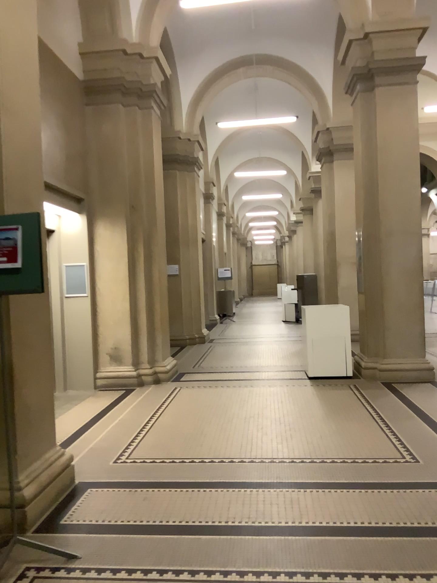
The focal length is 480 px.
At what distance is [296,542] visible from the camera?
2613 millimetres

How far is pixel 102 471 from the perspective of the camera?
369cm

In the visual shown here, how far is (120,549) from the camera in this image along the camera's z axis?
2.62m

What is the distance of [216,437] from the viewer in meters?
4.32

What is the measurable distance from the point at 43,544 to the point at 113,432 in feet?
6.43

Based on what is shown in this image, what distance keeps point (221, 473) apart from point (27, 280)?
2.06 m

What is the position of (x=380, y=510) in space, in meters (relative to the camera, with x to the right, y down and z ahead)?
(0.98, 1.34, 2.94)

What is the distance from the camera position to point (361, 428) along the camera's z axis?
4359 millimetres

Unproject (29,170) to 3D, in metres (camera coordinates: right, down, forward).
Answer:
(-1.22, -0.76, 3.10)

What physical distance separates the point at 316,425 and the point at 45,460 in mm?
2408

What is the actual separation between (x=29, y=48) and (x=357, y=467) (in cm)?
365

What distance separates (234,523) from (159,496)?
0.63 meters

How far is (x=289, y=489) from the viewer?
10.7ft

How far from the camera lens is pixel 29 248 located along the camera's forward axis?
2.40m

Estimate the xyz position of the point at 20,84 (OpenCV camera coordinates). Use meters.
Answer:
(-1.23, -1.27, 2.98)

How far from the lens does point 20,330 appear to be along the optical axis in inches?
117

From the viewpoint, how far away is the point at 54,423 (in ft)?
11.8
